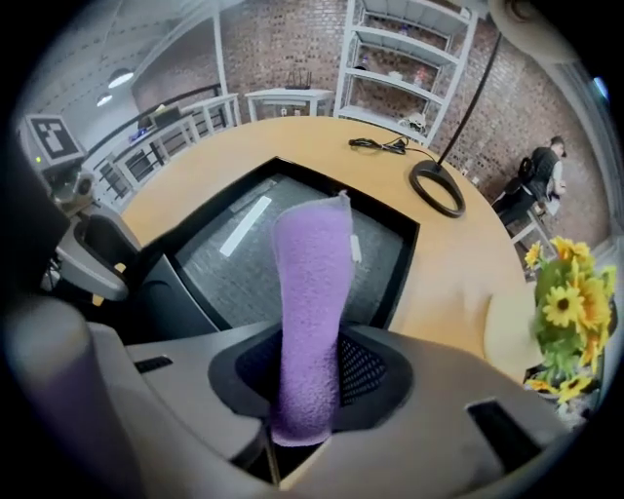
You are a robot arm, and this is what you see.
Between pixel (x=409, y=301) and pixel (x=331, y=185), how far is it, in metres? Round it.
0.17 meters.
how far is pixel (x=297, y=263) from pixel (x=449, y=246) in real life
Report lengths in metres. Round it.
0.24 meters.
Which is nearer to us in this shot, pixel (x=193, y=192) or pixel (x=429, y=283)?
Pixel (x=429, y=283).
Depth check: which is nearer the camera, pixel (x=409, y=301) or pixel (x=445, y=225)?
Pixel (x=409, y=301).
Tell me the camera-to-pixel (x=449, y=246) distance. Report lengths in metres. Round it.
0.18 meters.
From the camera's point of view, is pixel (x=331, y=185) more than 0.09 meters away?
Yep.
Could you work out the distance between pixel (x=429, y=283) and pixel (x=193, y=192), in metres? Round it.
0.36 meters.
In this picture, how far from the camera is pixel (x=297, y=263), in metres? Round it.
0.08 meters.
